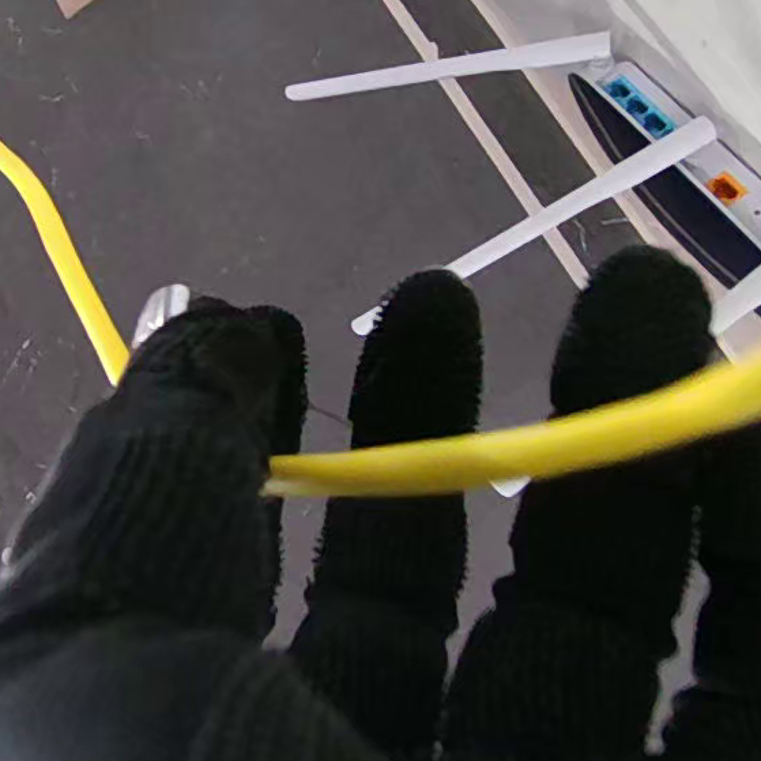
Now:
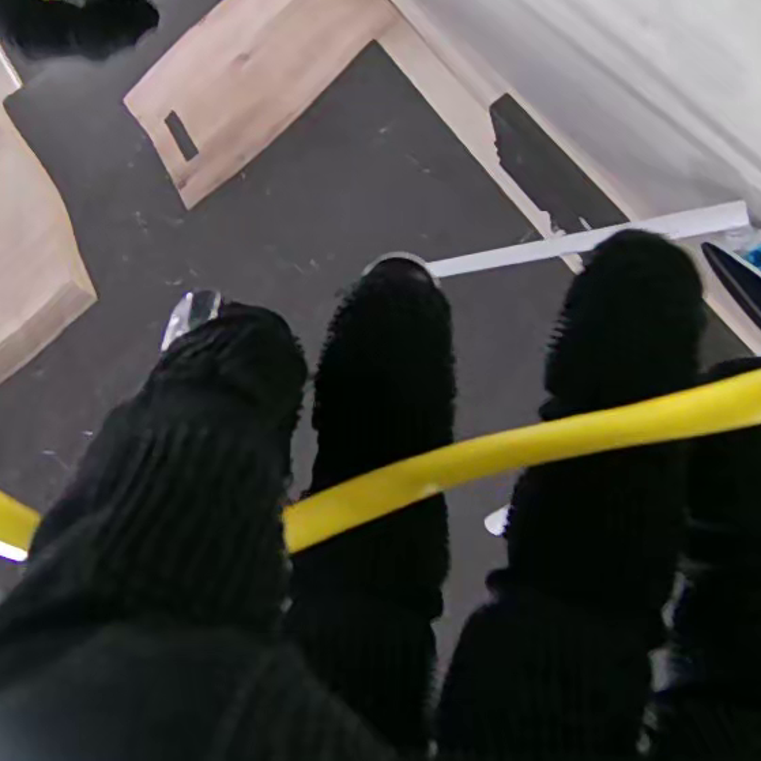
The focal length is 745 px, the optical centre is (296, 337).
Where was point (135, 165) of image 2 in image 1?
out of view
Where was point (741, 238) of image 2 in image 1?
[602, 70]
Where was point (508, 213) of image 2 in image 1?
[398, 42]
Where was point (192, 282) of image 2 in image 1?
[73, 101]
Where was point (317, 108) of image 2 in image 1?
out of view
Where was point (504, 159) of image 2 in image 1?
out of view
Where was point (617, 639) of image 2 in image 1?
on the gripper
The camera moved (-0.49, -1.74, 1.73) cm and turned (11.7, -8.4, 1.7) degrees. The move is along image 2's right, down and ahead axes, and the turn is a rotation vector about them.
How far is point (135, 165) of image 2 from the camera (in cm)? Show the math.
In image 1: out of view, so can't triangulate
Depth by eye ≈ 93.4 cm
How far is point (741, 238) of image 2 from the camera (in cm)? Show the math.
In image 1: (602, 70)
Lens distortion: small
With the camera's turn undone = (602, 70) rotated by (-11.7, 8.4, -1.7) degrees = (712, 209)
Disparity in x = 712 − 741 = -29 px
Pixels from centre = 712 − 296 = 416 px
Depth = (focal length × move right − pixels from centre × move ahead) ÷ disparity = (745 × (-0.49) − 416 × 1.73) ÷ (-29) = (-365.05 − 719.68) ÷ (-29) = -1084.73 ÷ (-29) = 37.4 cm
